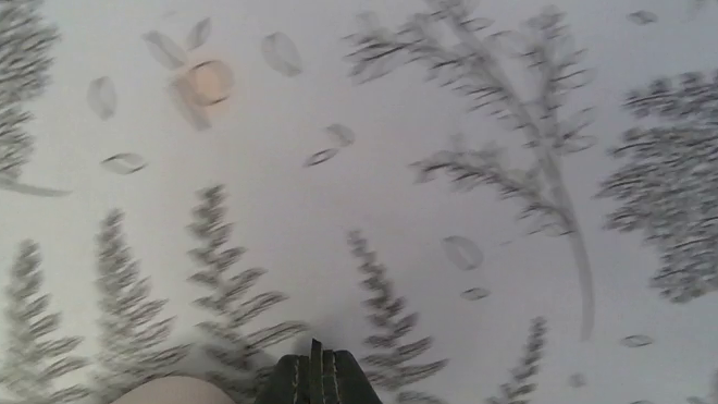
**Question:** The phone case at (181,399) is on the left or the right of the end effector?
**Answer:** left

